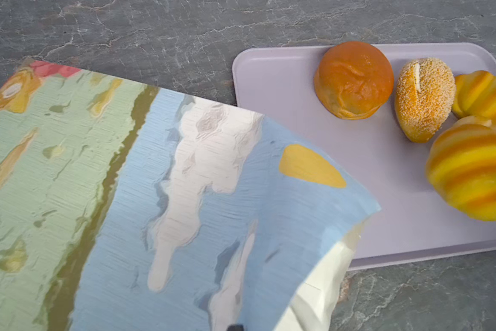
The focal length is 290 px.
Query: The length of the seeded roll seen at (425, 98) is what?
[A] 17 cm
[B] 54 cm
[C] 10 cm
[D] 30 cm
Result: [C]
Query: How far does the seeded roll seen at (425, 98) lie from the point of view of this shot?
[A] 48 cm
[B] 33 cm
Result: [B]
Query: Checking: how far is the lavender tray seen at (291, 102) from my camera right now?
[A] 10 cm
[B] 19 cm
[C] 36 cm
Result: [C]
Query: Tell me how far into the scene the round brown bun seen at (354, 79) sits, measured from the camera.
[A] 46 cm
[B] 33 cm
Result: [B]
